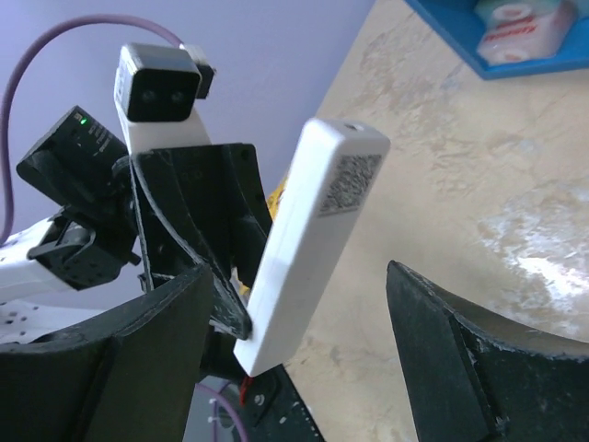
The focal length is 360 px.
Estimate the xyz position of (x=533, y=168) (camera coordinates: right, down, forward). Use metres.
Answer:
(0.197, -0.050, 0.304)

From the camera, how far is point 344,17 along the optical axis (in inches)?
28.95

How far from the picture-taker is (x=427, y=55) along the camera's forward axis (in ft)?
1.633

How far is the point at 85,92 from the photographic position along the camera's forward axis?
608 millimetres

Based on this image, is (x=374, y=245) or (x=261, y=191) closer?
(x=261, y=191)

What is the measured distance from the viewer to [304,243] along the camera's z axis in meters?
0.156

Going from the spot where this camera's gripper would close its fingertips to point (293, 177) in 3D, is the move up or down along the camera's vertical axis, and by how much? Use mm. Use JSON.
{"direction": "up", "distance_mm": 38}

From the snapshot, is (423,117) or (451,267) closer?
(451,267)

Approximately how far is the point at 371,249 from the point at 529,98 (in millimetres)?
220

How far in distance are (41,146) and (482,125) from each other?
387 millimetres

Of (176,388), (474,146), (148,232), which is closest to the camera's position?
(176,388)

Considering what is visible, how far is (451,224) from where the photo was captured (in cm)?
35.2

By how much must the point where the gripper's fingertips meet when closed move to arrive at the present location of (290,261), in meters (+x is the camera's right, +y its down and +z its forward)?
(-0.004, -0.002, 0.011)

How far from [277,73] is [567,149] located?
1.840ft

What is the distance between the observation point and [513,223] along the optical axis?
29.9cm

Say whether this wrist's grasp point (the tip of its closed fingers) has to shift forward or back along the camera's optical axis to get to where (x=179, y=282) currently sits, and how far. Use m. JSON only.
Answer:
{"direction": "back", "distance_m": 0.032}

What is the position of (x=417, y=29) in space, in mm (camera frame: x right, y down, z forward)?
(177, -302, 550)

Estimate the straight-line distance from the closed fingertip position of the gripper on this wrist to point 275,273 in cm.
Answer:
2.3

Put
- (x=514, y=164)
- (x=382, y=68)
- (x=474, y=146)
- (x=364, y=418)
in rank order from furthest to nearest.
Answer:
(x=382, y=68)
(x=474, y=146)
(x=364, y=418)
(x=514, y=164)

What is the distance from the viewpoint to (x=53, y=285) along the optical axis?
1.120 feet

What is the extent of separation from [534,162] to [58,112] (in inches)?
27.20

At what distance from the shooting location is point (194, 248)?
204 mm

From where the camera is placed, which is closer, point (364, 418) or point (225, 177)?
point (225, 177)

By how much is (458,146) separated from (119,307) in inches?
14.79

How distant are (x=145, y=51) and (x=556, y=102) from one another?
32.8 cm

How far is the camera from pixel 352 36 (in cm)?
75.1

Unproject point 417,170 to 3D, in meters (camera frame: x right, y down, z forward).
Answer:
(0.135, -0.065, 0.422)
